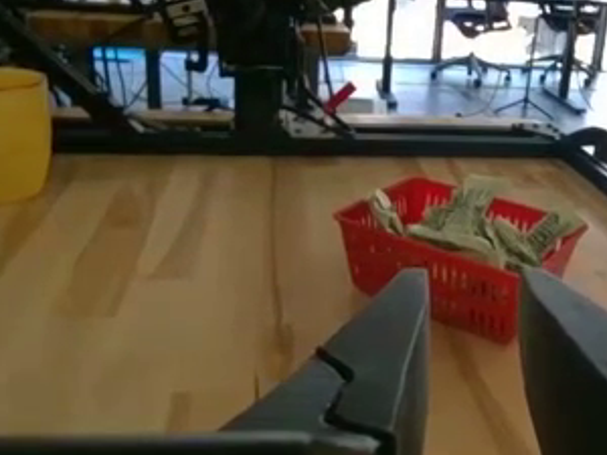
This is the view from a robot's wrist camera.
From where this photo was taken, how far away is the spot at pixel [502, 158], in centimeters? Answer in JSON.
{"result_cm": 76.2}
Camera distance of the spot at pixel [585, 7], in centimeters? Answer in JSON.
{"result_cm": 417.8}
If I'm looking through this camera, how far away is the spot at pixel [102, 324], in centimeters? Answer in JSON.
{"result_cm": 44.0}
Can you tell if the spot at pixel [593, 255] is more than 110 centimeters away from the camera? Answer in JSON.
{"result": false}
